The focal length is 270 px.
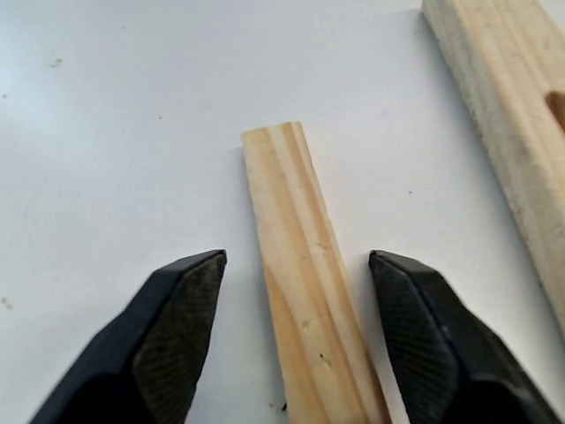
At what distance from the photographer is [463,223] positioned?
104mm

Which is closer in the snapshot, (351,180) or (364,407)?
(364,407)

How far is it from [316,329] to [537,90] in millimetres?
127

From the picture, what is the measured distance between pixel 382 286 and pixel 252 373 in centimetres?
5.3

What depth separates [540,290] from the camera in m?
0.095

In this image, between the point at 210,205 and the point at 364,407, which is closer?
the point at 364,407

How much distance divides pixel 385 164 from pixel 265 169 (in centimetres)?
5.2

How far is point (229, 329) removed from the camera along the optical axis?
0.097m

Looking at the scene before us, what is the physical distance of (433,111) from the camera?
0.122 meters

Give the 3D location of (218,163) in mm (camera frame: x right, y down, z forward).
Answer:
(-33, -31, 120)

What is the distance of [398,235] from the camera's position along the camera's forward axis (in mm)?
106

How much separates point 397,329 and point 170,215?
9.5cm

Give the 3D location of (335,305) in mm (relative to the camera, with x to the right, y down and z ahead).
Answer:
(14, 24, 87)

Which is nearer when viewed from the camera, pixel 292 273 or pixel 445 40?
pixel 292 273

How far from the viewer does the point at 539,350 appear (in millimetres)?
87

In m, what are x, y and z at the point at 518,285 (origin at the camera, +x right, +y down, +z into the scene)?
(0.079, 0.018, 0.093)

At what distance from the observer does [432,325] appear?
59 millimetres

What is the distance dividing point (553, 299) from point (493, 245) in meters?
0.025

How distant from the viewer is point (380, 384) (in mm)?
79

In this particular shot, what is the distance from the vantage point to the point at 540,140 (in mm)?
95

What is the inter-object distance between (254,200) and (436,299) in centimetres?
6.8
